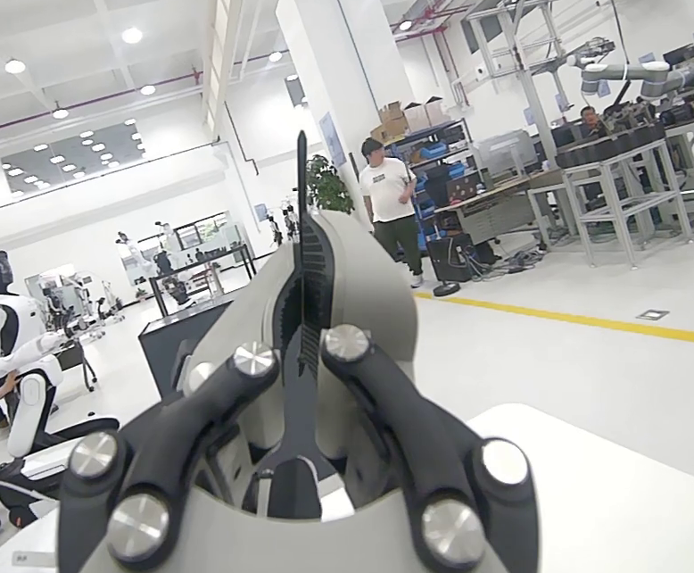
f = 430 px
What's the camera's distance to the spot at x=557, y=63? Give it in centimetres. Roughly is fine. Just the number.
394
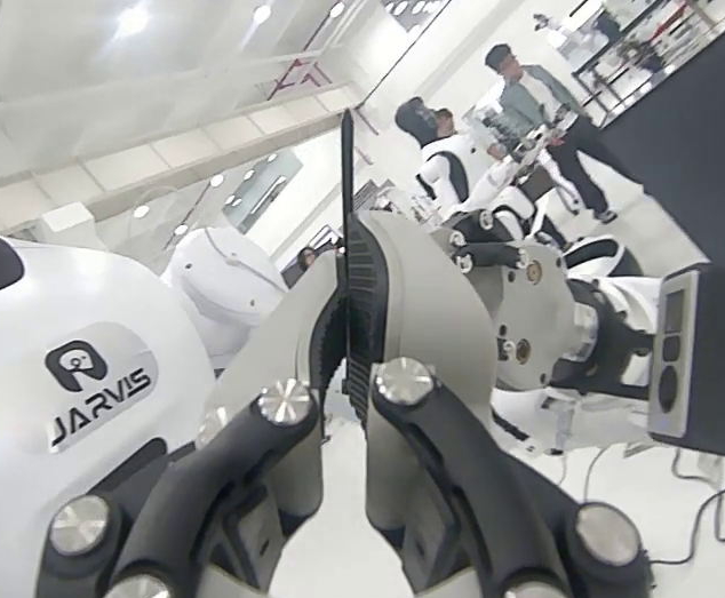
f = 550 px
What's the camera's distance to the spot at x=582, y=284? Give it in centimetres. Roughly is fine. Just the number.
30
